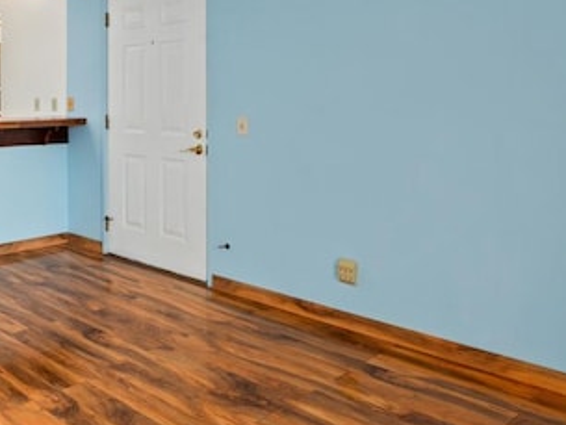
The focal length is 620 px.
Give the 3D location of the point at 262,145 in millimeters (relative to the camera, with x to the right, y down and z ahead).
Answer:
(-133, -419, 3854)

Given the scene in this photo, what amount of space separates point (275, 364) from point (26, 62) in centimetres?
418

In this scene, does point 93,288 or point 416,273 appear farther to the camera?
point 93,288

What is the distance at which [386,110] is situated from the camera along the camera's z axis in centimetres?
328

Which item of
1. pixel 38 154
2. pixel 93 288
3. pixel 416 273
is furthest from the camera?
pixel 38 154

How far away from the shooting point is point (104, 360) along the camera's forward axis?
3027 millimetres

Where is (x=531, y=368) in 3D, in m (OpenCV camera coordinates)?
(1.07, 0.67, 2.99)

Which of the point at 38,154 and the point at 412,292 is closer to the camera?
the point at 412,292

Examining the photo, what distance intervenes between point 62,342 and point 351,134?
74.4 inches

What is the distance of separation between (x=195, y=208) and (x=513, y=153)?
2.14 metres

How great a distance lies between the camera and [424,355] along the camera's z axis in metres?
3.29

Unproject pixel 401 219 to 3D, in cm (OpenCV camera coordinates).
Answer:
(59, 3, 331)

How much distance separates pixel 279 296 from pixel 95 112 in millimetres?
2279

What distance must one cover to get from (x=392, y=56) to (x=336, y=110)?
43cm

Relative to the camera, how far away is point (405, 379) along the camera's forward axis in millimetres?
3009

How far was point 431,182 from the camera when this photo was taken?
125 inches

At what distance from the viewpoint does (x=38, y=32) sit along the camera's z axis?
550 cm

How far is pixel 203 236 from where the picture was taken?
4.28m

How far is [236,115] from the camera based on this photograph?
13.0ft

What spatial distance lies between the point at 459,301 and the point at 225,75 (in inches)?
77.3

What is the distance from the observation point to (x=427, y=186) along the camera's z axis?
10.5ft

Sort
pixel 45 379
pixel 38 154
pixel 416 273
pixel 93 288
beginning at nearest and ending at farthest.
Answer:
pixel 45 379 → pixel 416 273 → pixel 93 288 → pixel 38 154
